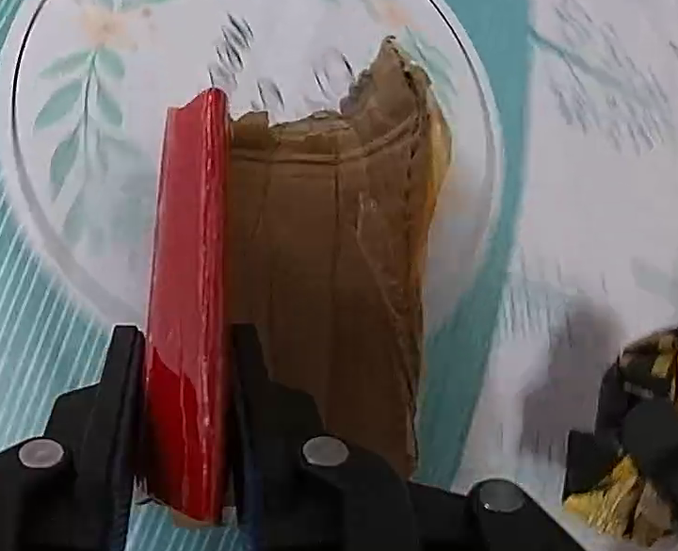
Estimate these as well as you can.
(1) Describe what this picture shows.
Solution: A black gripper has its jaws on either side of a shiny red, flat-sided object next to a torn piece of brown cardboard, on a teal and white surface printed with leaves, with a black and yellow item at the right edge.
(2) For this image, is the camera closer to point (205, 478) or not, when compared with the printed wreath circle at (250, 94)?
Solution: yes
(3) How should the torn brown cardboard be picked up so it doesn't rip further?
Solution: Gently, away from its ragged edge
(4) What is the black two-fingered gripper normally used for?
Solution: Grasping and holding objects
